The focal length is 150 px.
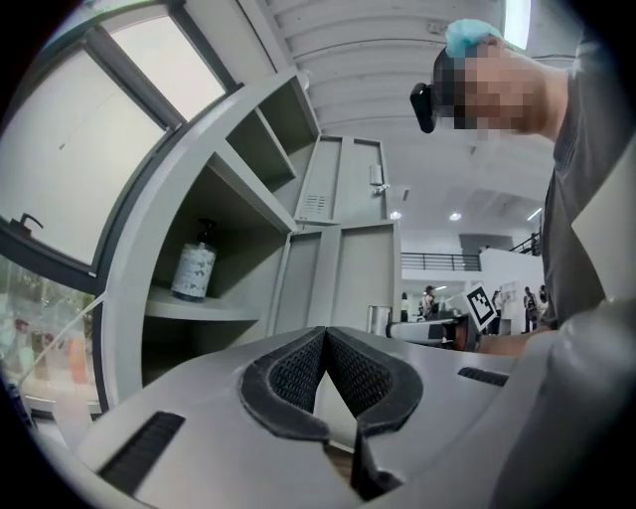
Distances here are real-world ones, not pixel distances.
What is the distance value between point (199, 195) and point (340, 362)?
34.7cm

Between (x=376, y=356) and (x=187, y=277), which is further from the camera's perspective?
(x=187, y=277)

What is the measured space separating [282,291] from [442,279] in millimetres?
7157

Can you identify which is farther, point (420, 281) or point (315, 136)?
point (420, 281)

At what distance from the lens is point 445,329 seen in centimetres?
15.7

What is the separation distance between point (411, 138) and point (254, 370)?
2007 mm

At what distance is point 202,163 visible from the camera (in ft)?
0.464

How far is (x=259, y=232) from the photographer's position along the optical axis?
0.422 metres

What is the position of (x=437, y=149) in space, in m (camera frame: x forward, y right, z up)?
(1.239, 1.297, 1.181)

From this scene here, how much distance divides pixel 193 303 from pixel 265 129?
1.417ft

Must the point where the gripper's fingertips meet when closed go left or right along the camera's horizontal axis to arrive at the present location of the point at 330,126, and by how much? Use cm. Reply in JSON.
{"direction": "right", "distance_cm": 7.8}

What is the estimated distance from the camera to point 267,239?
0.407 meters

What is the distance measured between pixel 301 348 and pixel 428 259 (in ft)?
23.723

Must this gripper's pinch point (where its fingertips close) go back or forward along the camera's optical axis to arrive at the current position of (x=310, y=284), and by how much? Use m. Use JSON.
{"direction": "forward", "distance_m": 0.231}

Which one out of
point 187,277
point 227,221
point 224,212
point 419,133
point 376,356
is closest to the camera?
point 376,356

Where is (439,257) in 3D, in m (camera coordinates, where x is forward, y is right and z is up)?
(5.525, 5.042, -0.153)

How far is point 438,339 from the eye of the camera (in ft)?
0.500

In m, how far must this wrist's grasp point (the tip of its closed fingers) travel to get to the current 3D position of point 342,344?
0.023

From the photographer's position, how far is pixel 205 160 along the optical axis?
0.144 meters

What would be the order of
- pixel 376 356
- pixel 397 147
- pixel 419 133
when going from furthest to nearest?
pixel 397 147 > pixel 419 133 > pixel 376 356

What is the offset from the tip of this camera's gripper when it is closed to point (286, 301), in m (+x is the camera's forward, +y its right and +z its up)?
(0.228, -0.091, -0.057)

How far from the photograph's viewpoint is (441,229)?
16.947ft

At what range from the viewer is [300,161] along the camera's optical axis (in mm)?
500

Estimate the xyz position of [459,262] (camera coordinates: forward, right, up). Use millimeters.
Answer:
(5141, 5885, -366)

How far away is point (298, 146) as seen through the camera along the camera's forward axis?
1.778 ft

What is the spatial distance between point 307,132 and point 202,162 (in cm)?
51.9

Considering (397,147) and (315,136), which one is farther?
(397,147)
